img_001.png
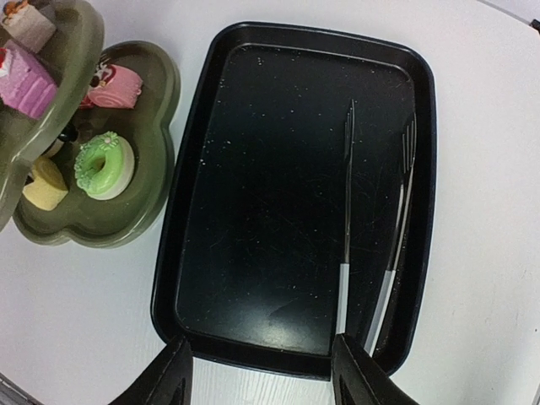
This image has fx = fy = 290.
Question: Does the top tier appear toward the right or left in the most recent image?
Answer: left

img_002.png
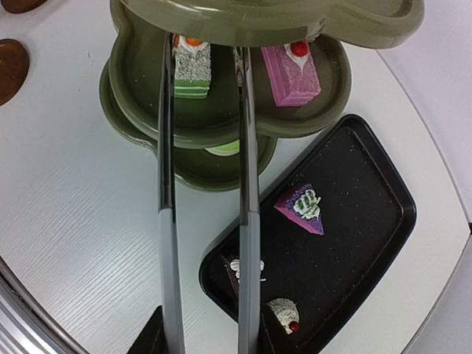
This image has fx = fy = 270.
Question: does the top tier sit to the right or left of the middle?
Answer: right

